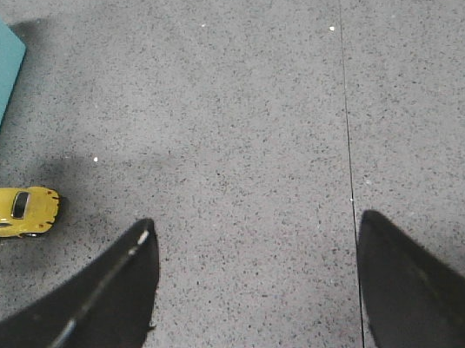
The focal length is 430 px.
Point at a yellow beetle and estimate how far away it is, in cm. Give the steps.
Location: (11, 213)
Edge pixels: (18, 188), (20, 236)
Size in the image = sqrt((20 - 18)^2 + (236 - 188)^2) = 48 px
True size ≈ 4.5 cm
Distance = focal length * true size / size in the image = 430 * 4.5 / 48 = 40.3 cm
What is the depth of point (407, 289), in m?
0.08
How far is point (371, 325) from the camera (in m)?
0.10
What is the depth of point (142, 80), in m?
0.48
